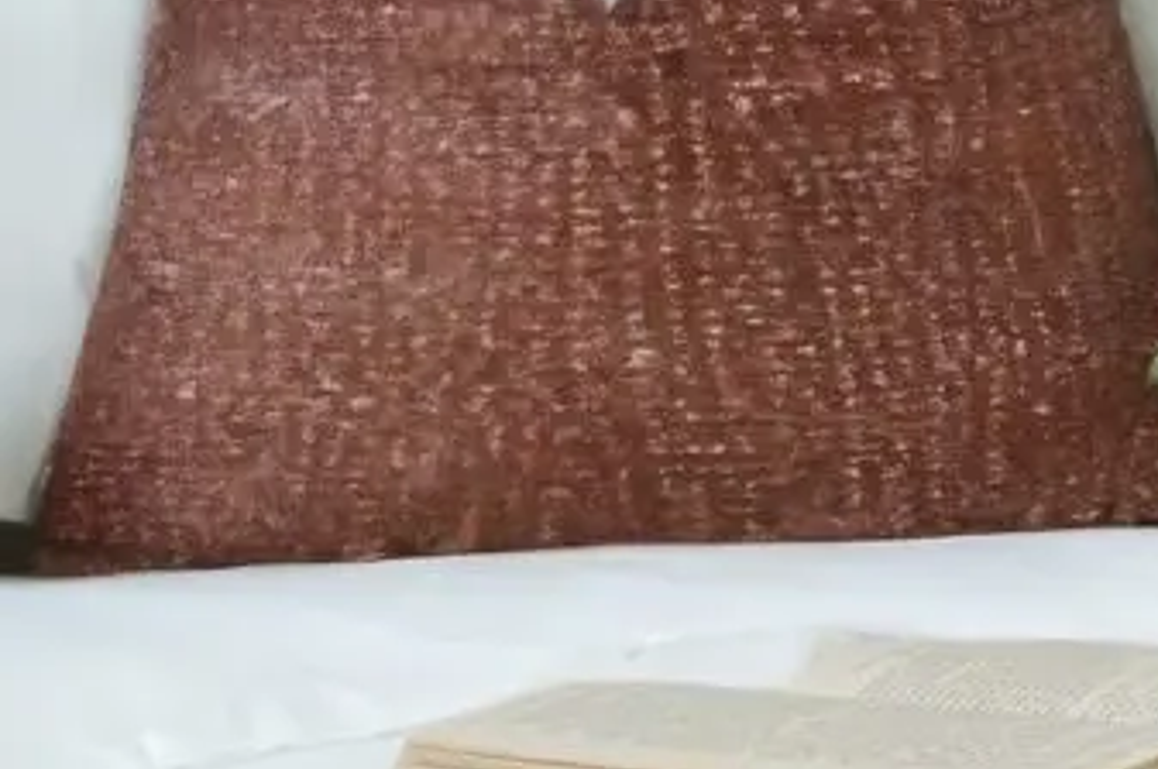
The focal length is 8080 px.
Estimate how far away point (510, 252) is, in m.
2.718
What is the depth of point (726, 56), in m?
2.777
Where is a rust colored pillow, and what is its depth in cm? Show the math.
Position in the image: (620, 190)
Opposite edges: (121, 235), (1145, 135)
Size in pixels = √((1145 - 121)² + (235 - 135)²) = 1029 px
Actual size ≈ 35.2 cm
Depth = focal length · actual size / size in pixels = 8080 · 35.2 / 1029 = 276.4 cm
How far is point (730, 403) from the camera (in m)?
2.747
